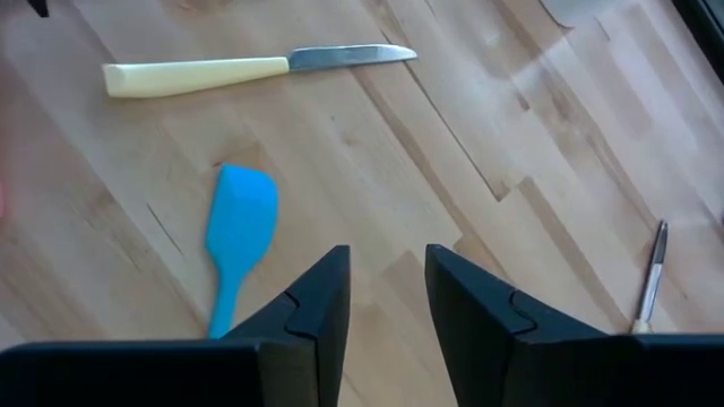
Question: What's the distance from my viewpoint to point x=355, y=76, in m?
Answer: Approximately 0.276 metres

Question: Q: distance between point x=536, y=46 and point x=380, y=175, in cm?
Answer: Approximately 21.0 centimetres

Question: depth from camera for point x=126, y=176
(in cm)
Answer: Approximately 21.6 centimetres

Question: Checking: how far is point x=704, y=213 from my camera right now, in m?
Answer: Approximately 0.383 metres

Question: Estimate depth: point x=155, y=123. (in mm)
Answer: Approximately 226 millimetres

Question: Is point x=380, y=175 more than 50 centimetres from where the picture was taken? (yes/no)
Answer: No

